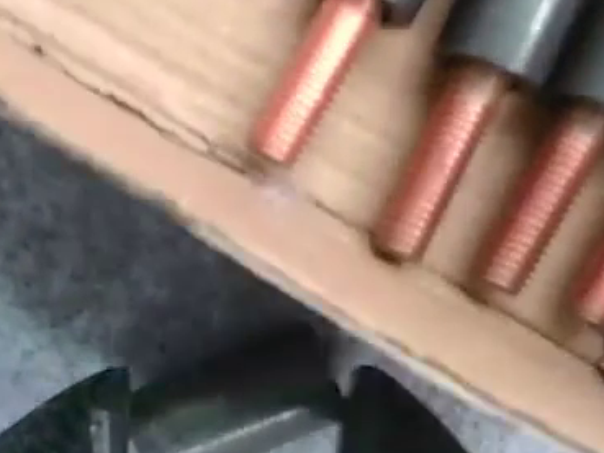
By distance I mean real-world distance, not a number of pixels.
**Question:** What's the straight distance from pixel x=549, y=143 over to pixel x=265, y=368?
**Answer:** 0.060 meters

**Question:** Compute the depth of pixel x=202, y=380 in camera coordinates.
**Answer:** 0.119 meters

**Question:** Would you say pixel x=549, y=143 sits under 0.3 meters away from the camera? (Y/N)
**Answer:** Y

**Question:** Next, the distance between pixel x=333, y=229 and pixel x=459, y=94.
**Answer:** 0.030 meters

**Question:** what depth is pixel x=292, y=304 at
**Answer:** 0.134 meters

